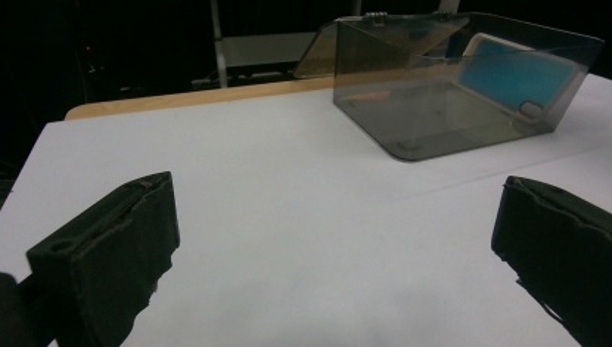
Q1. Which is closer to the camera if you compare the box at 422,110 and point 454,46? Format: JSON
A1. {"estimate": "box at 422,110"}

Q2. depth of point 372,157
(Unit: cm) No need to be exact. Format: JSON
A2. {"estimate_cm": 31}

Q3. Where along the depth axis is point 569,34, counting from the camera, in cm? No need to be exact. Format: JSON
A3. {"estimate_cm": 34}

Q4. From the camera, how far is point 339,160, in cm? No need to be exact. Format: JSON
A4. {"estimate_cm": 31}

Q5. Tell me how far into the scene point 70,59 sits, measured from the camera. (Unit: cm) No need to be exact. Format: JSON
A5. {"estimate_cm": 102}

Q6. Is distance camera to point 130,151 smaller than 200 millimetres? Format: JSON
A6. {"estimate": false}

